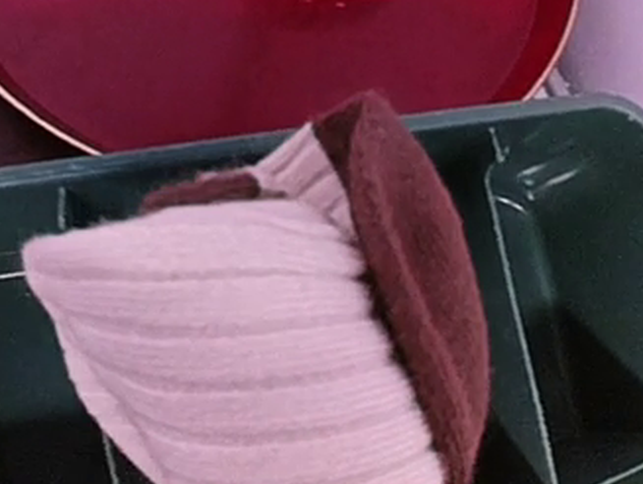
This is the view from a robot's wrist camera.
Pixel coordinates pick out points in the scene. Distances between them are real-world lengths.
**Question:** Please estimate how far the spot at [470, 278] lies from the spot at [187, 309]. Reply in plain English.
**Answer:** Straight-line distance, the spot at [470, 278] to the spot at [187, 309]: 35 mm.

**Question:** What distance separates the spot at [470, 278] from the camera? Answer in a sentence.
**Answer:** Relative to the camera, the spot at [470, 278] sits at a depth of 81 mm.

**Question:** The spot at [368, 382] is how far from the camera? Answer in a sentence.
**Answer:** In this image, the depth of the spot at [368, 382] is roughly 70 mm.

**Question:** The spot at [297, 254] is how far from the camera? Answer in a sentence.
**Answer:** The spot at [297, 254] appears at a camera distance of 70 mm.

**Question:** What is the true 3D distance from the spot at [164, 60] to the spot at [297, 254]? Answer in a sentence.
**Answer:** The spot at [297, 254] lies at a distance from the spot at [164, 60] of about 198 mm.

